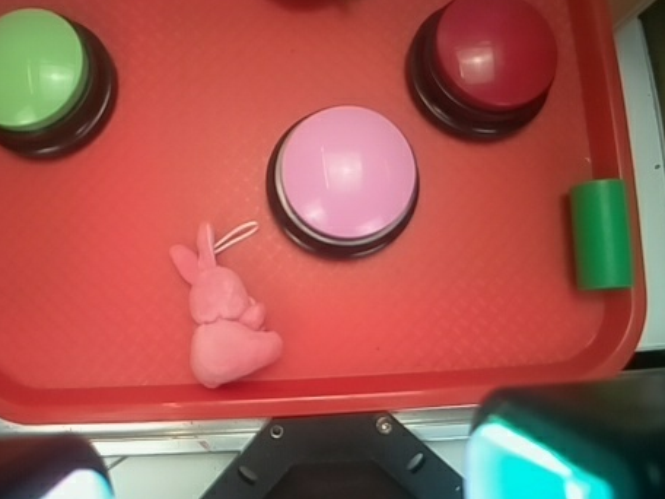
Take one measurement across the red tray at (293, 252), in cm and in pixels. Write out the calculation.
Physical size ≈ 25.2 cm
Endpoints: (293, 3), (293, 413)
Apparent size = 413 − 3 = 410 px
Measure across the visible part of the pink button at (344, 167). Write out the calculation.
Physical size ≈ 8.2 cm
Endpoints: (344, 105), (344, 254)
Apparent size = 254 − 105 = 149 px
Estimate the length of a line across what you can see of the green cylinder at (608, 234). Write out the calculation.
Physical size ≈ 3.0 cm
Endpoints: (574, 237), (629, 233)
Apparent size = √((629 − 574)² + (237 − 233)²) = 55 px
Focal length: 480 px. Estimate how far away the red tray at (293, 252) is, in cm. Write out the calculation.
Distance from the camera = focal length × physical size / apparent size = 480 × 25.2 / 410 = 29.5 cm
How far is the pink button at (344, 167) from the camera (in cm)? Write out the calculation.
Distance from the camera = focal length × physical size / apparent size = 480 × 8.2 / 149 = 26.4 cm
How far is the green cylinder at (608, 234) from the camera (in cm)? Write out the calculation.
Distance from the camera = focal length × physical size / apparent size = 480 × 3.0 / 55 = 26.2 cm
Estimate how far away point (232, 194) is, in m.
0.293
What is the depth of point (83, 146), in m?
0.296
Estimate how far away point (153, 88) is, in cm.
29.6
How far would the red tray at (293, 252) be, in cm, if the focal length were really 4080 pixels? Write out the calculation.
Distance from the camera = focal length × physical size / apparent size = 4080 × 25.2 / 410 = 250.8 cm
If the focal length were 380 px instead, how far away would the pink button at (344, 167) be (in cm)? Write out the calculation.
Distance from the camera = focal length × physical size / apparent size = 380 × 8.2 / 149 = 20.9 cm
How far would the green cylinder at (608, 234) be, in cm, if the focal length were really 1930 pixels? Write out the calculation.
Distance from the camera = focal length × physical size / apparent size = 1930 × 3.0 / 55 = 105.3 cm
